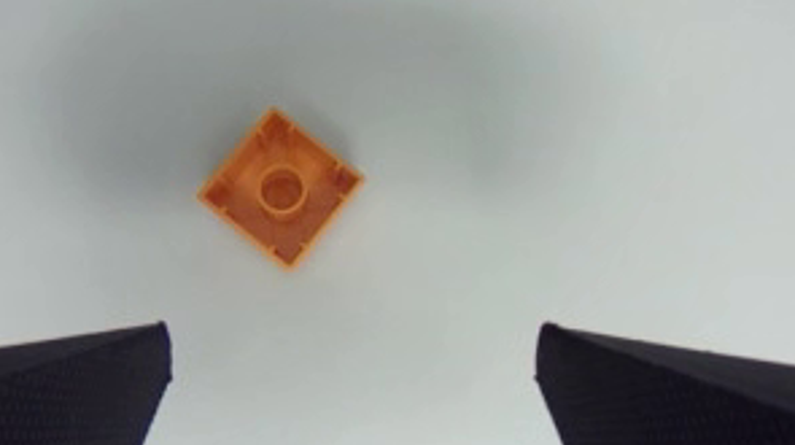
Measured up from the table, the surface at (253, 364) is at 0.00 m.
